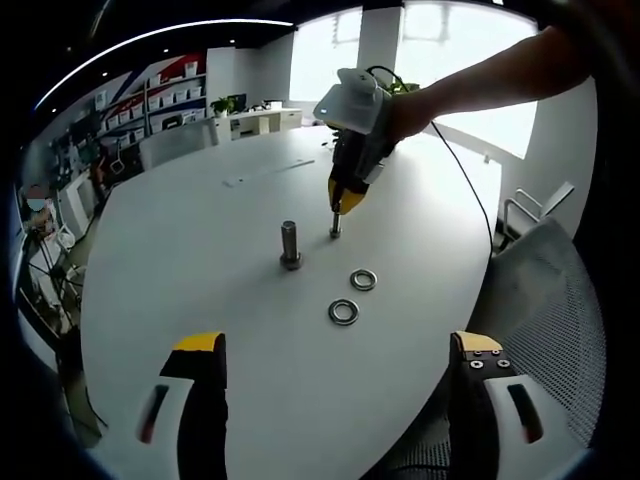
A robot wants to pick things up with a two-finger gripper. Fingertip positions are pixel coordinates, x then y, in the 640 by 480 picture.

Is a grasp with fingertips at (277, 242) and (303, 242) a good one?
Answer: Yes

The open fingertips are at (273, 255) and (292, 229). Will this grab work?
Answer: Yes

